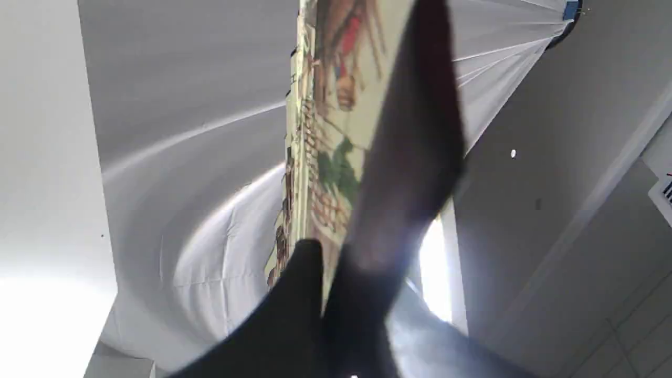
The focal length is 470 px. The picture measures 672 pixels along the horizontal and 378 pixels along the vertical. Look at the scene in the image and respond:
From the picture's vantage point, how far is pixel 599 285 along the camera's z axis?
387.1cm

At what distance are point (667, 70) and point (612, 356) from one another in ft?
7.995

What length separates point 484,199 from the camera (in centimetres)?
452.0

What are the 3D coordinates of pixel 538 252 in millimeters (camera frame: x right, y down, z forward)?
(1804, 787, 4129)

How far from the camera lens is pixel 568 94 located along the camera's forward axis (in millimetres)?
3590

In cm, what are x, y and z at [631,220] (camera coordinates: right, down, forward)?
(225.0, 43.9, 356.3)

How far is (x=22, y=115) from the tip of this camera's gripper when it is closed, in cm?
45.4

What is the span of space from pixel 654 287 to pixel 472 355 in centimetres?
440.6

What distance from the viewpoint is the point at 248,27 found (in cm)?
136.7

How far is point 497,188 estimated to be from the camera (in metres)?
4.424

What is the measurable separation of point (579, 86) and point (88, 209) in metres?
3.604

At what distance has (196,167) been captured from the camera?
1.705 metres

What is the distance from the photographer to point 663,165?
11.008ft

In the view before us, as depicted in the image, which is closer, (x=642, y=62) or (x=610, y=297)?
(x=642, y=62)

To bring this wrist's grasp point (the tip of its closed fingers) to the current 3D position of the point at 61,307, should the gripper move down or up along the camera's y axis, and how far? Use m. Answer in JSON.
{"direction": "down", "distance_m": 0.162}

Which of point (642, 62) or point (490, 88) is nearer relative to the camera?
point (490, 88)

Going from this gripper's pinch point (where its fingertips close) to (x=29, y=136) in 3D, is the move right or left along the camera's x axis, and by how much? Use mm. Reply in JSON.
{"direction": "left", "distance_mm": 301}

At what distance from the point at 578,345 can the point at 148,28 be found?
4.405 metres

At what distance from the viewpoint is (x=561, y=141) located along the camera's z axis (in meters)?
3.745

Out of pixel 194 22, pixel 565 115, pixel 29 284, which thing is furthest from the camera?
pixel 565 115

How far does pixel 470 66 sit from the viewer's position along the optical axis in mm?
1597

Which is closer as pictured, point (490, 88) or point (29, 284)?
point (29, 284)

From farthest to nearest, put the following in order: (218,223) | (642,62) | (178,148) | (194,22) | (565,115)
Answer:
(565,115), (642,62), (218,223), (178,148), (194,22)

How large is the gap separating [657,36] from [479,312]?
293.7cm

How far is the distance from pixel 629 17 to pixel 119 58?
3089 mm

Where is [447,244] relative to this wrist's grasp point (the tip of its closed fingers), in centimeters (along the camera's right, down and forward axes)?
(6.1, 1.5, 13.2)

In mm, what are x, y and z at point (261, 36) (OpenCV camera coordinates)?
(-202, -368, 1394)
